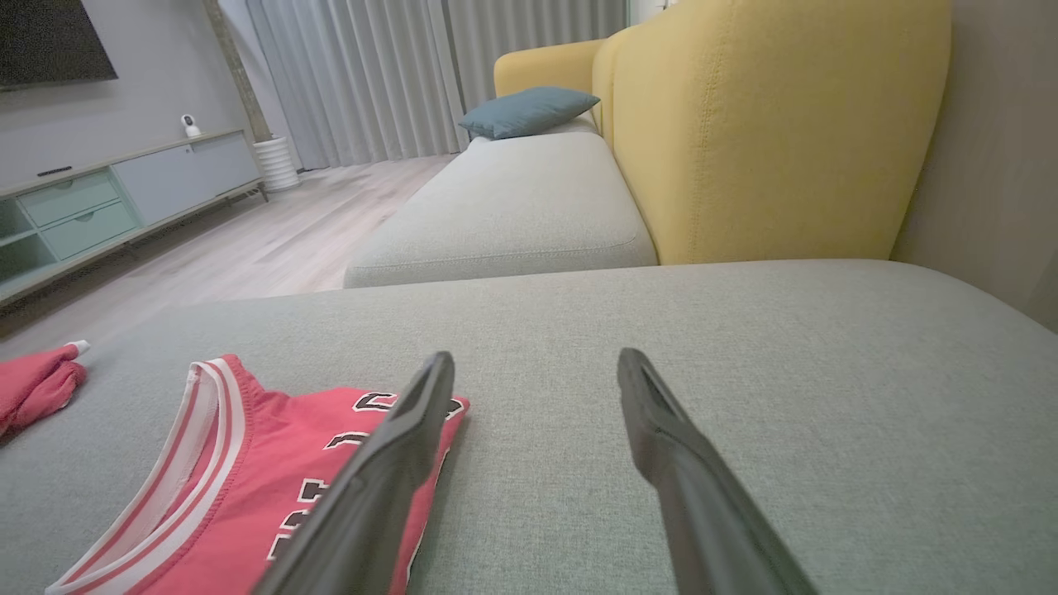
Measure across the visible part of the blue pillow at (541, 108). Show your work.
Actual span ~ 54.1 cm
Edge pixels: (468, 130), (590, 94)
Span in pixels = sqrt((590 - 468)**2 + (130 - 94)**2) = 127 px
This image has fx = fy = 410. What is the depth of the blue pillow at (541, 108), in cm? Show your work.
Depth = focal length * actual span / span in pixels = 410 * 54.1 / 127 = 174.7 cm
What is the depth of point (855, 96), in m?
0.454
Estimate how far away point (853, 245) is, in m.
0.555
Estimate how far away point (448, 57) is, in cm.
329.2
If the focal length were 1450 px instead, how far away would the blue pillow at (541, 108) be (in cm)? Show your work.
Depth = focal length * actual span / span in pixels = 1450 * 54.1 / 127 = 617.7 cm
